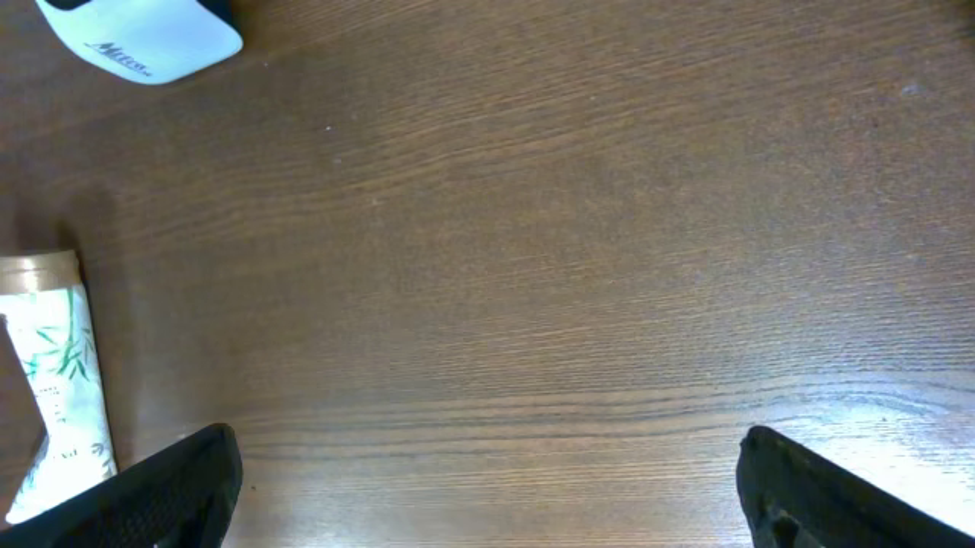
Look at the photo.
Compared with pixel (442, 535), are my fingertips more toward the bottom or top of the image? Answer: The fingertips are closer to the top edge than pixel (442, 535).
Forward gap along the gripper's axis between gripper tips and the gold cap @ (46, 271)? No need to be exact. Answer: Moving straight along its axis, the tool tip reaches the level of the gold cap @ (46, 271) after 23 centimetres.
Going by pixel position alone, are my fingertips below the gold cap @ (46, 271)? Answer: Yes.
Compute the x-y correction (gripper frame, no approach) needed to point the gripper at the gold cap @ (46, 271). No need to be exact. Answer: To line the gripper up with the gold cap @ (46, 271) in its own frame, it should move 30 centimetres to the left and 7 centimetres down.
